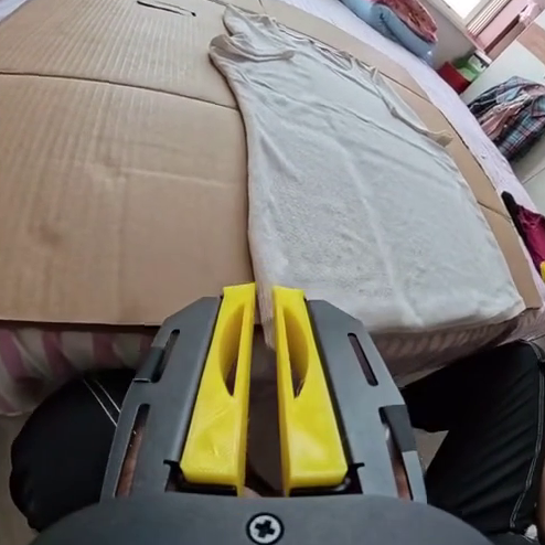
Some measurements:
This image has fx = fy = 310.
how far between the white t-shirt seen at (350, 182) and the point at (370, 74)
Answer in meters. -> about 0.735 meters
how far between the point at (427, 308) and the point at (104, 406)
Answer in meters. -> about 0.474 meters
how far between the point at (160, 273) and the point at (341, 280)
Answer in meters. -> about 0.219 meters
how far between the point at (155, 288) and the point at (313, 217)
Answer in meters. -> about 0.234 meters
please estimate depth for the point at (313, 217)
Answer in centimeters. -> about 41.5 centimeters
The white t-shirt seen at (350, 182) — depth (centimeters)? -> about 50.8 centimeters
